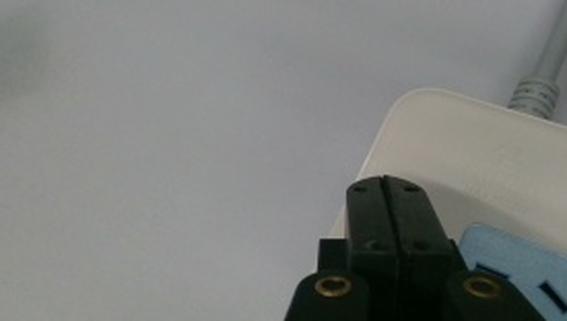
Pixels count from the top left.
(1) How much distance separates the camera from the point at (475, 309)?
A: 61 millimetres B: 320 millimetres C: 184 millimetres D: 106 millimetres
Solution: A: 61 millimetres
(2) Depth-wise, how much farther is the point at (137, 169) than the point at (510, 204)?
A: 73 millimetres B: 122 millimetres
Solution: A: 73 millimetres
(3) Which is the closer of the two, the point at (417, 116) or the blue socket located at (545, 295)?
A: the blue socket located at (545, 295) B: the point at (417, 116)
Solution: A: the blue socket located at (545, 295)
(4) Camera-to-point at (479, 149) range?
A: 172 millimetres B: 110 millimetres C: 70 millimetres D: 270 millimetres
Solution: B: 110 millimetres
